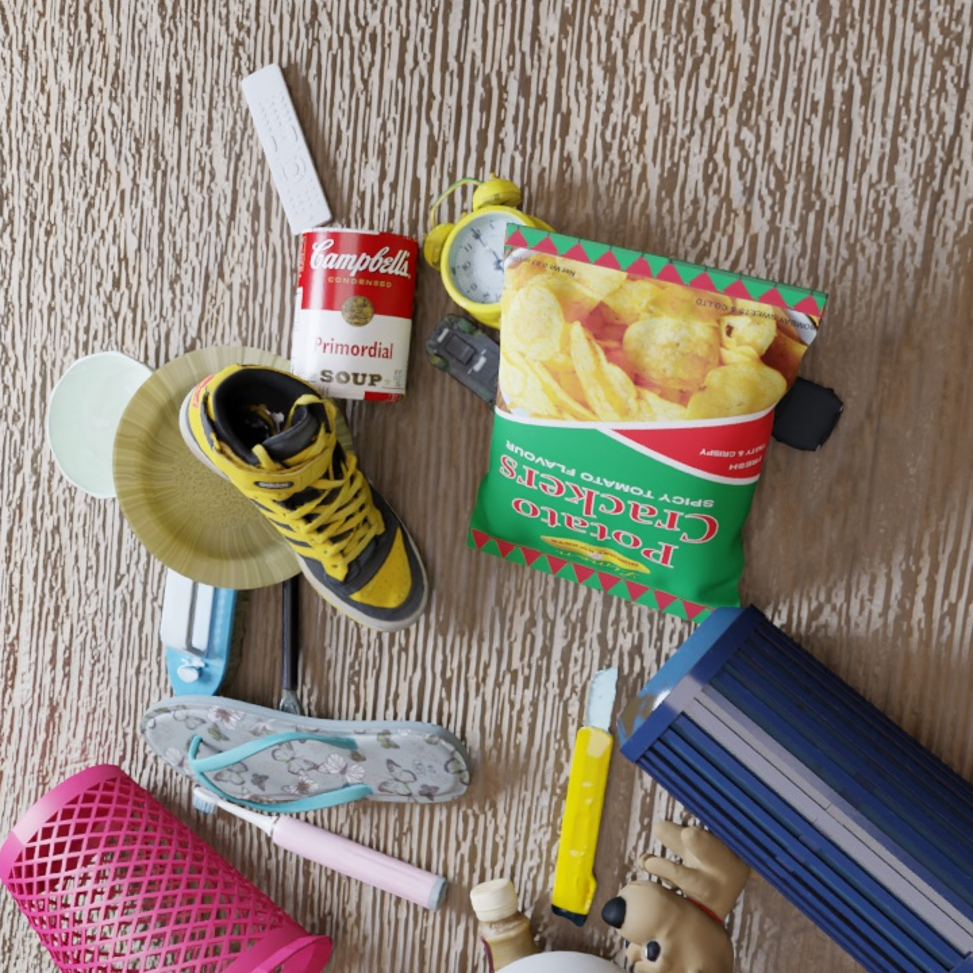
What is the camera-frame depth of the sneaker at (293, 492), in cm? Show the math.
Edges: (207, 377), (420, 616)
Real size across the view ≈ 22.6 cm
Size in the image = sqrt((420 - 207)^2 + (616 - 377)^2) = 320 px
Focal length ≈ 1240 px
Depth = focal length * real size / size in the image = 1240 * 22.6 / 320 = 87.6 cm
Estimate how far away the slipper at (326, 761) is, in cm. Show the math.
Edges: (140, 732), (471, 776)
Real size across the view ≈ 25.5 cm
Size in the image = sqrt((471 - 140)^2 + (776 - 732)^2) = 334 px
Depth = focal length * real size / size in the image = 1240 * 25.5 / 334 = 94.7 cm
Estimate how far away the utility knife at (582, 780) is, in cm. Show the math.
Edges: (605, 668), (571, 920)
Real size across the view ≈ 18.1 cm
Size in the image = sqrt((605 - 571)^2 + (920 - 668)^2) = 254 px
Depth = focal length * real size / size in the image = 1240 * 18.1 / 254 = 88.4 cm
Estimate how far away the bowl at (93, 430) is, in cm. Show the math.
Edges: (117, 351), (75, 486)
Real size across the view ≈ 11.4 cm
Size in the image = sqrt((117 - 75)^2 + (486 - 351)^2) = 141 px
Depth = focal length * real size / size in the image = 1240 * 11.4 / 141 = 100.3 cm
